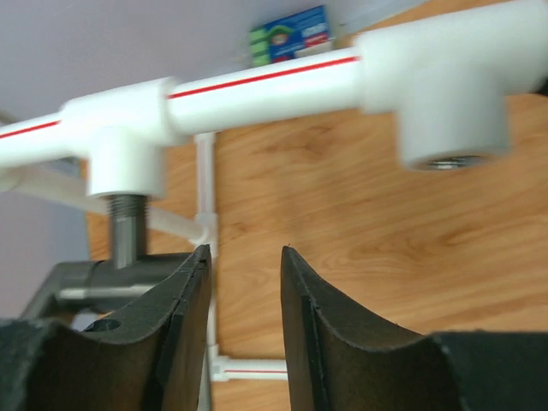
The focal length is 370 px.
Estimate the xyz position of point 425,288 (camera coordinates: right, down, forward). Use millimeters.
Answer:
(194, 106, 485)

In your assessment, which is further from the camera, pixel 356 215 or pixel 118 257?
pixel 356 215

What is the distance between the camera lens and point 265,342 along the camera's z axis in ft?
1.721

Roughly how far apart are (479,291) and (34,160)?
0.489 meters

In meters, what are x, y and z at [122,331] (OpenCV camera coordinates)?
(-0.028, 0.024, 0.067)

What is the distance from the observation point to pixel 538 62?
13.4 centimetres

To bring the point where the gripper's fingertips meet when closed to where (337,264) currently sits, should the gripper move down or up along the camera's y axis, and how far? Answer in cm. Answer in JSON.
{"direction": "down", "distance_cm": 6.3}

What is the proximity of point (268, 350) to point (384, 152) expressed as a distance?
0.325 meters

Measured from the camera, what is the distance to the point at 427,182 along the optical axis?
512mm

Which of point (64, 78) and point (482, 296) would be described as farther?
point (64, 78)

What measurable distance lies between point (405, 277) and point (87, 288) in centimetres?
41.7

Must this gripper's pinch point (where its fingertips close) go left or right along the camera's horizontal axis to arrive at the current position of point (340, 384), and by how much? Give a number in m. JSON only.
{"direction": "right", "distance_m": 0.021}

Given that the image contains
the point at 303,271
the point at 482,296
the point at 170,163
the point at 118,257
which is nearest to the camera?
the point at 303,271

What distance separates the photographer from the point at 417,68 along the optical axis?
13.7cm

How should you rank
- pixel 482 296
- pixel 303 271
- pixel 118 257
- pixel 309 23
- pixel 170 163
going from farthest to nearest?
pixel 170 163 > pixel 309 23 > pixel 482 296 > pixel 118 257 > pixel 303 271

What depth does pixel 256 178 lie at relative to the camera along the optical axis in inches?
22.95

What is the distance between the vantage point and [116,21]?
49.1 cm

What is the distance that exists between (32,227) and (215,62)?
1.372 ft

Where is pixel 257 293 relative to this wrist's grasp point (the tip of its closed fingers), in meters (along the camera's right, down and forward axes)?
(-0.014, 0.110, 0.394)

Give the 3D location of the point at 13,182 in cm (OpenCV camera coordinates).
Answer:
(-18.0, -1.6, 24.3)

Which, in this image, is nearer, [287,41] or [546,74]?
[546,74]

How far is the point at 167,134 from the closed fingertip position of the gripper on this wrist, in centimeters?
7.0

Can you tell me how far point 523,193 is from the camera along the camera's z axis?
1.567ft

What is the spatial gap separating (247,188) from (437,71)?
18.09 inches

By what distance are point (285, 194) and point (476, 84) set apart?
1.426 feet

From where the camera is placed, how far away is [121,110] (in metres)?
0.171

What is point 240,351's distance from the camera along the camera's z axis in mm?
532
